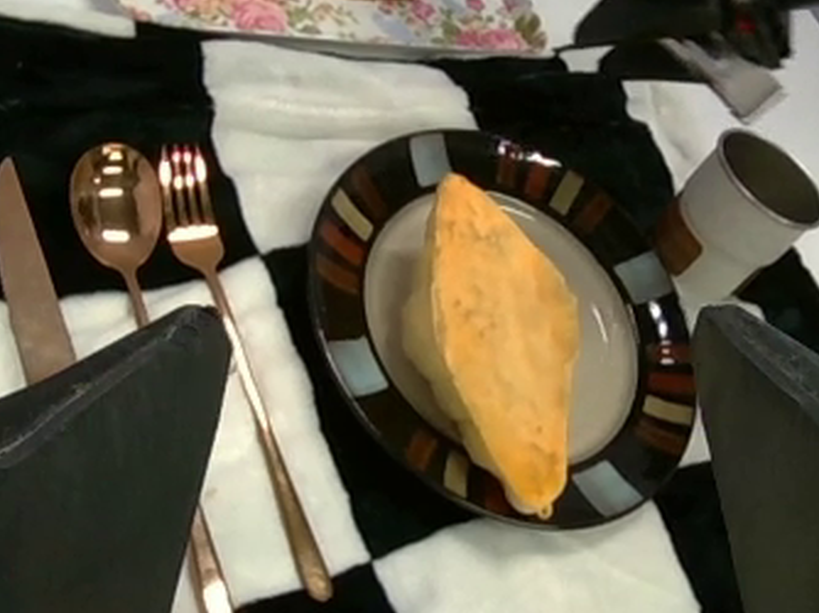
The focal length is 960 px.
### If we only count the gripper's forward direction, how far is the plate located at (636, 408) from the fingertips? Measure in cm.
15.5 cm ahead.

### teleop check: sideways distance from claw to the plate located at (636, 408)? Measure in cm.
For the plate located at (636, 408): 8.1 cm to the right.

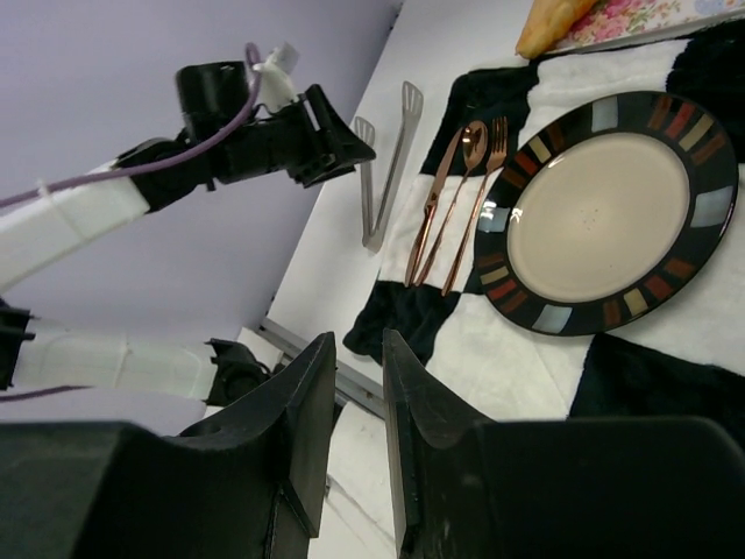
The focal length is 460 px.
### If we only count the gripper's forward direction, how far is the plate located at (609, 210) from the fingertips? Measure in cm.
21.3 cm ahead.

### teleop check: sideways distance from claw to the plate located at (609, 210)? Measure in cm.
For the plate located at (609, 210): 20.4 cm to the right.

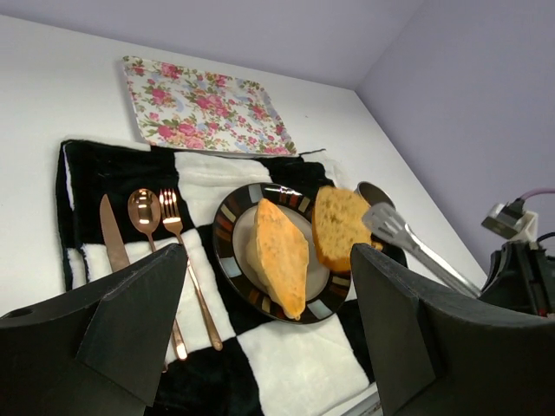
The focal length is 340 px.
### If we only count the gripper's forward direction, how far is the plate located at (234, 221) from the fingertips? Measure in cm.
20.6 cm ahead.

### teleop check: sideways distance from claw to the plate located at (234, 221)? Measure in cm.
For the plate located at (234, 221): 5.6 cm to the left.

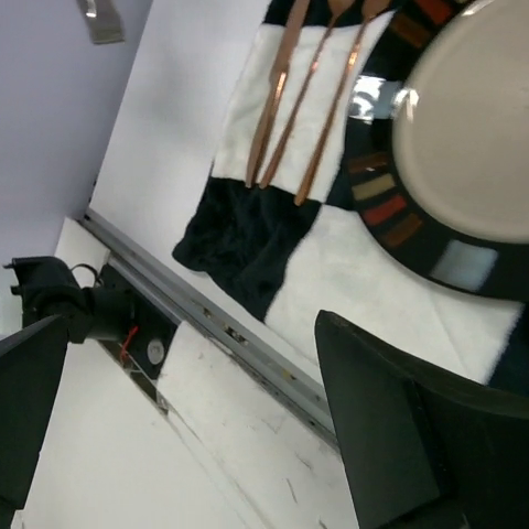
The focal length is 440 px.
### If we only count the gripper's forward direction, how far is the plate located at (450, 153) from the fingertips? Measure in cm.
14.4 cm ahead.

### teleop check: sideways distance from claw to the plate located at (450, 153)? Measure in cm.
For the plate located at (450, 153): 15.7 cm to the right.

